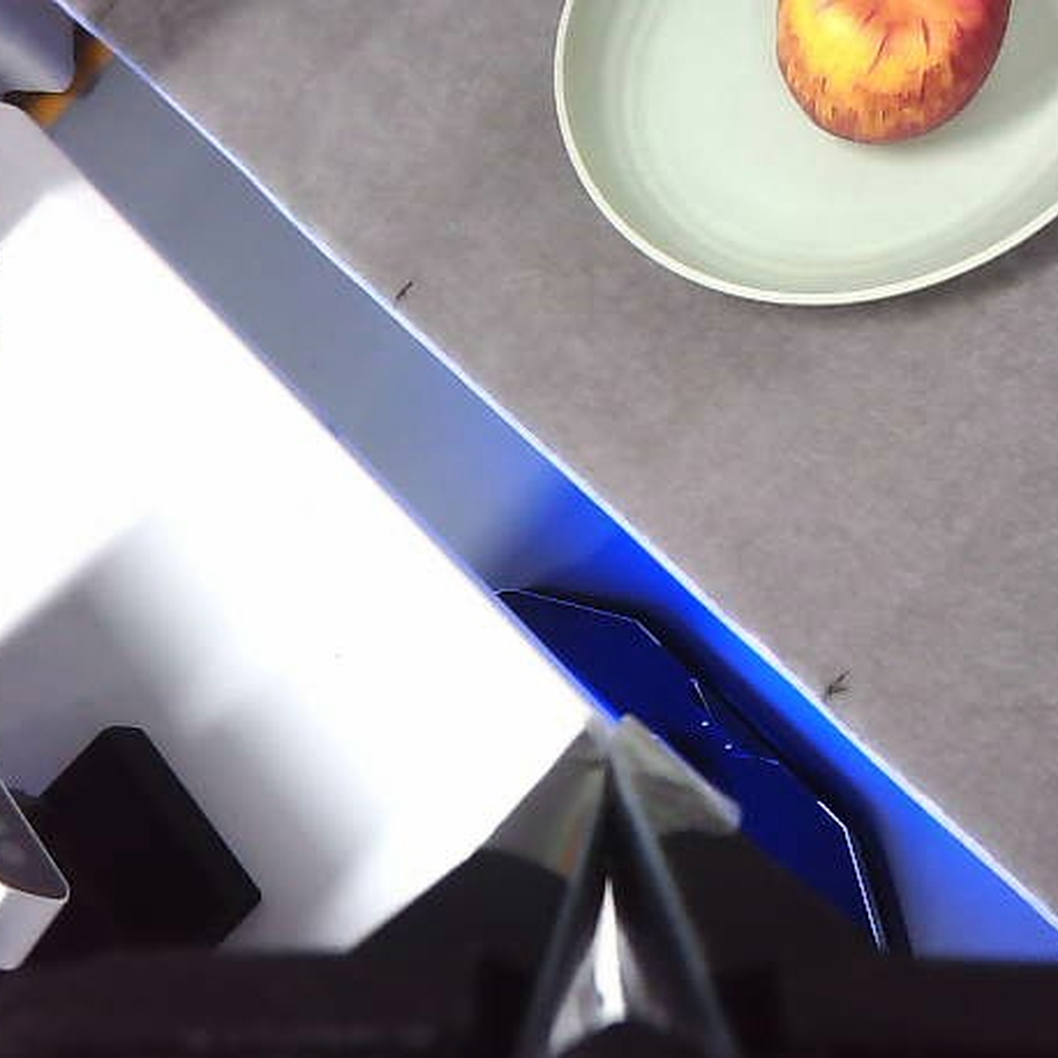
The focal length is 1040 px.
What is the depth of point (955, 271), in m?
0.327
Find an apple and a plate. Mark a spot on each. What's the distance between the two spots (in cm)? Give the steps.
Apple: pixel (878, 70), depth ≈ 30.5 cm
Plate: pixel (694, 148), depth ≈ 37.5 cm
Difference in the image plane ≈ 4.8 cm
Depth difference = 37.5 - 30.5 = 7.0 cm
Distance = √(difference in the image plane² + depth difference²) = √(4.8² + 7.0²) = 8.5 cm
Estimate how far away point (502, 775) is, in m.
0.348
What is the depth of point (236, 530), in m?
0.398
